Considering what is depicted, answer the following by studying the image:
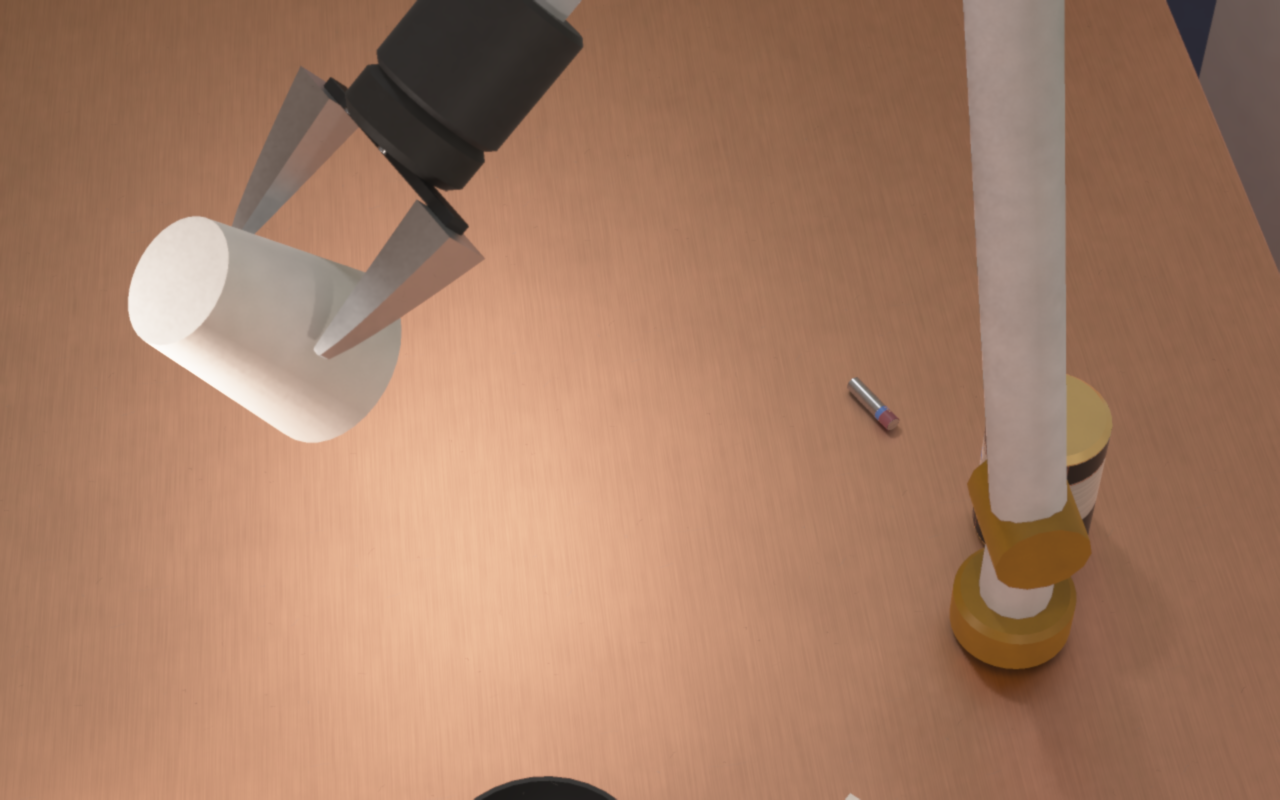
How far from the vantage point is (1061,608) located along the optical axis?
1.29 meters

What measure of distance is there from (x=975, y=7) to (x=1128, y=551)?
1.750ft

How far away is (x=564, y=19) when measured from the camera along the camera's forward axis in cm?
96.9

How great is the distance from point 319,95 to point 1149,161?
775 millimetres

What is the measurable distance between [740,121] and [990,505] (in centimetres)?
48.7

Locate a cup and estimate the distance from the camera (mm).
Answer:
(259, 326), 963 mm

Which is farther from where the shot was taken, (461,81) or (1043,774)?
(1043,774)

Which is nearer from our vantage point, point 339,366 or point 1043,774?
point 339,366

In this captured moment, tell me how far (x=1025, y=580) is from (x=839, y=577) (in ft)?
0.49

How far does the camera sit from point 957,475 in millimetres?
1401

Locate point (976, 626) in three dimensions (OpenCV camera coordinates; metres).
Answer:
(0.201, 0.135, 1.288)

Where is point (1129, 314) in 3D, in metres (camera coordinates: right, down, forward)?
(0.337, -0.059, 1.486)

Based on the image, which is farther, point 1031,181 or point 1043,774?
point 1043,774

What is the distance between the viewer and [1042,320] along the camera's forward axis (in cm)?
107.8

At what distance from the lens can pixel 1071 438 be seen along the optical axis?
1.28m

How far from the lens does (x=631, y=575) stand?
4.457 feet

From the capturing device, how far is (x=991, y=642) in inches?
50.67

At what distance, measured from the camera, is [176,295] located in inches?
37.87
